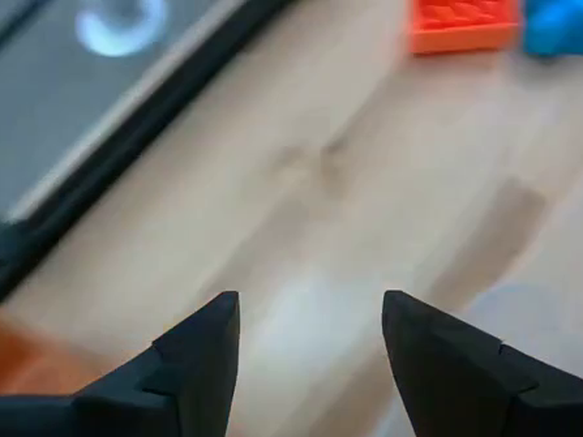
**Question:** If the blue block at (573, 26) were shoved to the left across the picture, would it head toward the edge or the middle?
Options: the edge | the middle
**Answer:** the middle

**Question:** Would the blue block at (573, 26) have to move leftward in the image to sit directly above or below the orange block at (454, 25)?
Options: no | yes
**Answer:** yes

**Question:** If I rotate the picture 90 degrees clockwise, is the gripper above or below the orange block at (454, 25)?
Options: above | below
**Answer:** above

